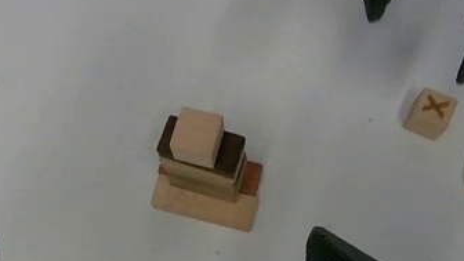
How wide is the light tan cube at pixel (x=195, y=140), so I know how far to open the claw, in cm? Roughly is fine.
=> 3
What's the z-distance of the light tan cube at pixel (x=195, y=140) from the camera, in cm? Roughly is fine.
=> 37
